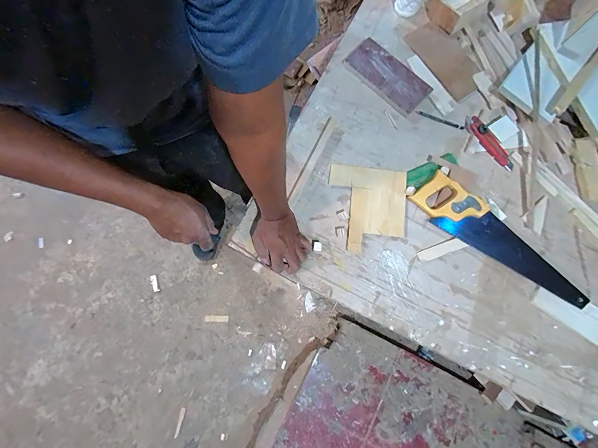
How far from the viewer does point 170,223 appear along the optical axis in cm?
46.3

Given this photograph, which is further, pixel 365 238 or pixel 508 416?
pixel 508 416

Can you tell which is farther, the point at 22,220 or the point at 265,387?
the point at 22,220

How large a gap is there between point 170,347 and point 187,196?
0.974 metres

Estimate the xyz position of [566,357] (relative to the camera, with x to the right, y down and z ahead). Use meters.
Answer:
(0.566, 0.282, 0.601)

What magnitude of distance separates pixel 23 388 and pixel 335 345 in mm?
1274

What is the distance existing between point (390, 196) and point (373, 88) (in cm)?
28.2

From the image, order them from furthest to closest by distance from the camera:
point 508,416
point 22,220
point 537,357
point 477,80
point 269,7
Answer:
point 22,220 > point 508,416 > point 477,80 > point 537,357 > point 269,7

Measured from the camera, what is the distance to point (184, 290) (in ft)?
4.151

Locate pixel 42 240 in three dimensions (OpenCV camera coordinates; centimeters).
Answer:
(-116.9, 7.6, 129.3)

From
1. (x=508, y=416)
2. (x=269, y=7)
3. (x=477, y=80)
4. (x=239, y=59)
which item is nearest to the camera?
(x=269, y=7)

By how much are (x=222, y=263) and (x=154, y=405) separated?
624 mm

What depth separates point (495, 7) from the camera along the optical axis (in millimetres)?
761

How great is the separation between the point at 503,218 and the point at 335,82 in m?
0.509

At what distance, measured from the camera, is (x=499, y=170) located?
0.676 m

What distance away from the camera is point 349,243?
0.618 meters

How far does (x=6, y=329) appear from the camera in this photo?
3.923ft

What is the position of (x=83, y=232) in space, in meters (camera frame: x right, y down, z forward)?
(-0.985, 0.040, 1.302)

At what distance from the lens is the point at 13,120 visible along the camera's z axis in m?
0.353

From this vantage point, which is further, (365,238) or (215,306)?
(215,306)

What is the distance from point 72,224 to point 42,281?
269mm

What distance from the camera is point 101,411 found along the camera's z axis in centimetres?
114.4

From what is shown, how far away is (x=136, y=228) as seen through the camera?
129.2cm
